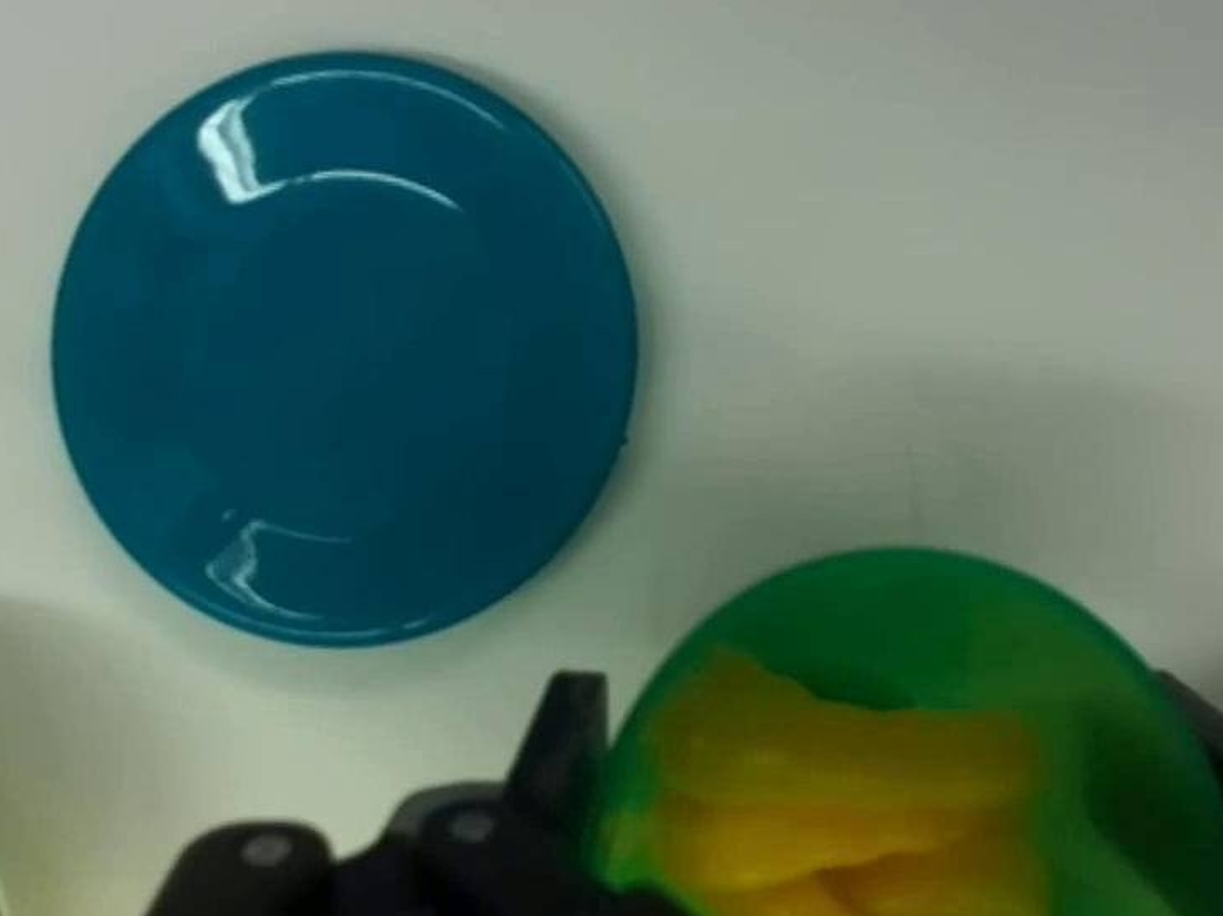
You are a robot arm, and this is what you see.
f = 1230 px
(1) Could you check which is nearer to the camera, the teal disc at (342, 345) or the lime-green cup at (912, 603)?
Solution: The lime-green cup
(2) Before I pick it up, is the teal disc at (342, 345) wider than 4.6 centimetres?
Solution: Yes
